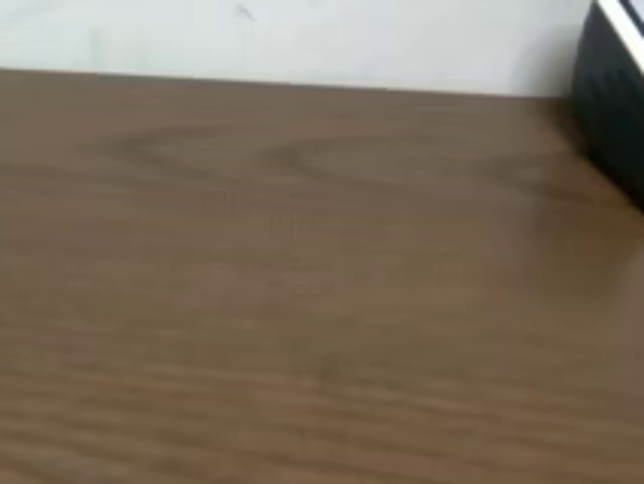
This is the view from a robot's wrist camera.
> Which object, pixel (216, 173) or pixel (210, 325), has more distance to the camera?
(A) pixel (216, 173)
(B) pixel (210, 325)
A
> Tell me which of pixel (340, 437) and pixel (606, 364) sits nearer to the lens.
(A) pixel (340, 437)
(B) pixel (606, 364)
A
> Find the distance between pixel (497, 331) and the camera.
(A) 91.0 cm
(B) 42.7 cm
B
